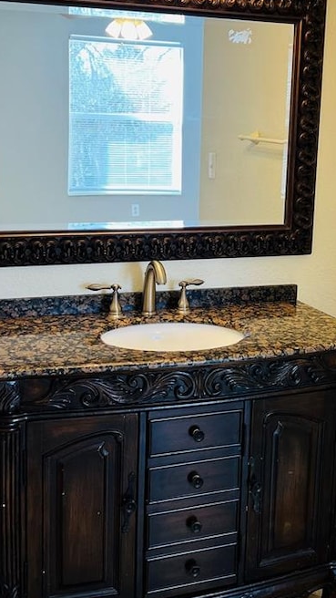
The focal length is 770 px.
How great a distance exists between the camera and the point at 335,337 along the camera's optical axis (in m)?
2.05

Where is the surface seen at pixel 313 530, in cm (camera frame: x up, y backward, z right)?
(-65, -217, 41)

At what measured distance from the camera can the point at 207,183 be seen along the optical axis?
232 centimetres

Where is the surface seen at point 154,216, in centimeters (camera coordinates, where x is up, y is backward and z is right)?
(25, -229, -4)

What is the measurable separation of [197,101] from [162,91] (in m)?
0.11

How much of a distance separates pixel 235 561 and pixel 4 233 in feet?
3.58

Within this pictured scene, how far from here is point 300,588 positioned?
2.17 meters

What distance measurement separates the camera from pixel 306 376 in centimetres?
203

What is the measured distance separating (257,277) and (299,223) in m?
0.22

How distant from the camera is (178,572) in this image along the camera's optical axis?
6.66 feet

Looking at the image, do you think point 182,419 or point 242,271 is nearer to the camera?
point 182,419

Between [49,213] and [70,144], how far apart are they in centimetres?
20

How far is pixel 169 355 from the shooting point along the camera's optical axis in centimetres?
187

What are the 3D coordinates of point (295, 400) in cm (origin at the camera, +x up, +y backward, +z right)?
(-27, -204, 34)

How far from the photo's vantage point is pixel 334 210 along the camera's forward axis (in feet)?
8.22

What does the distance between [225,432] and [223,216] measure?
707 millimetres

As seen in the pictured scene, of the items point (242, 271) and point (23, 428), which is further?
point (242, 271)

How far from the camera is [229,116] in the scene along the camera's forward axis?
7.59 ft

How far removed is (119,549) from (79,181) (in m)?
1.00

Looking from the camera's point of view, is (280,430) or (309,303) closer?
(280,430)

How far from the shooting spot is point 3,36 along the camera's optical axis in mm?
2042
